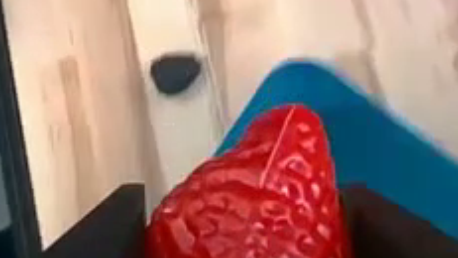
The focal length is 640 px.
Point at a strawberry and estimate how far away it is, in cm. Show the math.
Pixel: (248, 251)
Opposite edges: (151, 223), (343, 223)
Size in the image = 343 - 151 = 192 px
Actual size ≈ 2.7 cm
Distance = focal length * actual size / size in the image = 640 * 2.7 / 192 = 9.0 cm
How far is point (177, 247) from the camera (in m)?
0.09
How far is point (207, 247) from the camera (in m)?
0.09
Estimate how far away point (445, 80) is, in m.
0.30
